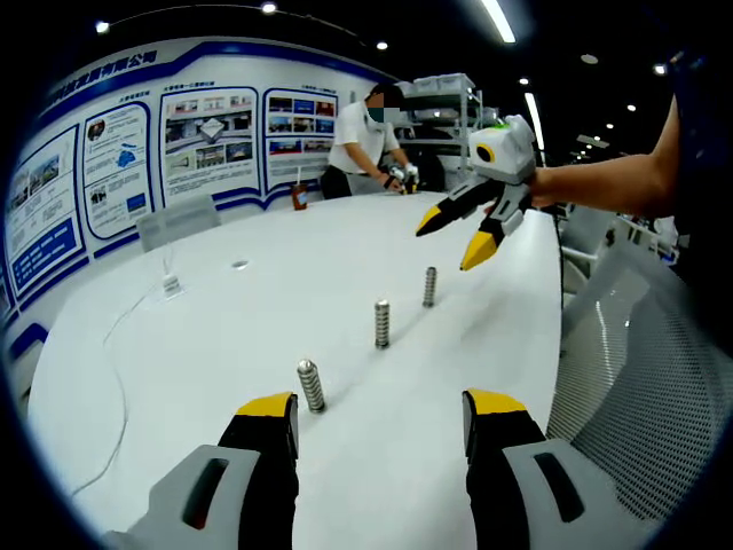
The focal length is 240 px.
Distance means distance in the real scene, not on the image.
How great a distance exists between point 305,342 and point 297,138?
2.496m

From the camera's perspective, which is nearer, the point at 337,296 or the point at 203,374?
the point at 203,374

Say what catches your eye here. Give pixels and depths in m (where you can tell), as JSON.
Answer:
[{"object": "person", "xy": [367, 142], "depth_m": 1.338}, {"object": "mesh chair", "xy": [641, 345]}]

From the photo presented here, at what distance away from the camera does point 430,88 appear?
6.391 ft

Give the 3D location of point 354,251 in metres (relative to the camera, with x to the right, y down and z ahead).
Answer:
(-0.045, -0.067, 0.541)

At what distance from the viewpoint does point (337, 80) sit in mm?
2122

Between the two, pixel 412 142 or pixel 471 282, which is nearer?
pixel 471 282

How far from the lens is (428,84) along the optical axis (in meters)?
1.932

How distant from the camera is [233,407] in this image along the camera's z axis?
18.0 cm

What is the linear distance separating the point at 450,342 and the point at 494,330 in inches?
2.70

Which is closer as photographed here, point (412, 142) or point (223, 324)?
point (223, 324)

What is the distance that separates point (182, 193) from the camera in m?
1.442

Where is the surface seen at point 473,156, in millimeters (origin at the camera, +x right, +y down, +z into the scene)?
(127, -160, 263)

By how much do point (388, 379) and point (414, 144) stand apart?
8.077 feet

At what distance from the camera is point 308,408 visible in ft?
0.625

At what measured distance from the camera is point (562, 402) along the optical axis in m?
0.198

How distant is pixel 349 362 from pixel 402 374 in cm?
5.7

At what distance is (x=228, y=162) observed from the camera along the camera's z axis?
1.672 m
